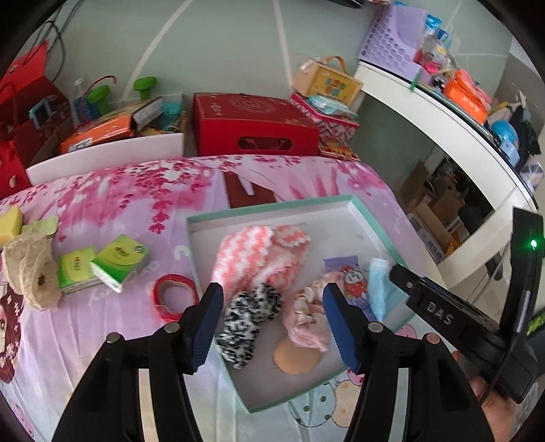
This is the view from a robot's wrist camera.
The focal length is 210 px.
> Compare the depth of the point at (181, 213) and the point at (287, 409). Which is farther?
Looks like the point at (181, 213).
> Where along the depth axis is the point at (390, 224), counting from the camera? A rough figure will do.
Close to 0.39 metres.
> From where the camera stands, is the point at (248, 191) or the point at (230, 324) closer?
The point at (230, 324) is closer to the camera.
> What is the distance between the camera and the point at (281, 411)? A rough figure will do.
I'd say 0.16 metres.
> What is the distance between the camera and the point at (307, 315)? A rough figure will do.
0.20 metres.
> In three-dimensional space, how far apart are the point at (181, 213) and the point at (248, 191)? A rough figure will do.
~0.12 metres
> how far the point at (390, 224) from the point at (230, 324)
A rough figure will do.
About 0.38 metres.
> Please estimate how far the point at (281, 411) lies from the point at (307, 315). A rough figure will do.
Approximately 0.11 metres.
